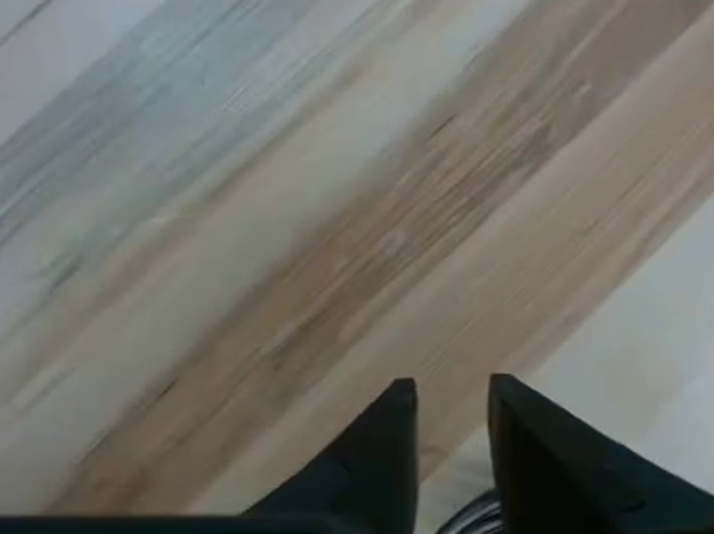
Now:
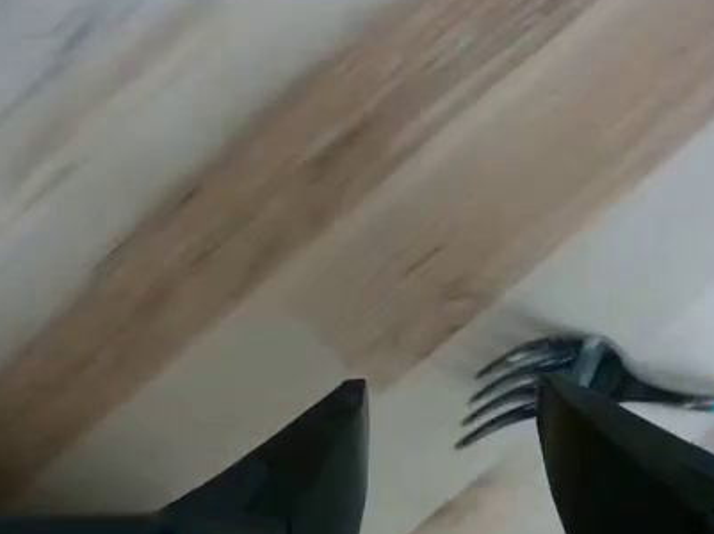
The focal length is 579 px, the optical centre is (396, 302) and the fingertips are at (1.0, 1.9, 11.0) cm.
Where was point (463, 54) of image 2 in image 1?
[399, 251]
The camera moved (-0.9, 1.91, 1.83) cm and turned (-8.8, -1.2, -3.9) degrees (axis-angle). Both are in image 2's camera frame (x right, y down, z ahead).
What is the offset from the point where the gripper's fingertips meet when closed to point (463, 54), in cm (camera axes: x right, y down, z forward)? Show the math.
In image 1: (399, 251)
Lens distortion: small
With the camera's turn undone = (399, 251) rotated by (8.8, 1.2, 3.9) degrees = (418, 160)
Parallax in y = 160 - 54 = 106 px
Pixels from centre = 160 - 302 = -142 px
Depth = (focal length * move down - pixels from centre * move ahead) / parallax = (579 * 1.91 - (-142) * 1.83) / 106 = (1105.89 - (-259.86)) / 106 = 1365.75 / 106 = 12.9 cm
Right of the camera = (x - centre x) * depth / focal length = (463 - 396) * 12.9 / 579 = 1.5 cm
Down from the camera = (y - centre y) * depth / focal length = (54 - 302) * 12.9 / 579 = -5.5 cm
Offset = (right, down, depth) - fingertips = (1.5, -5.5, 12.9) - (1.0, 1.9, 11.0) = (0.5, -7.4, 1.9) cm
Between the fingers? no
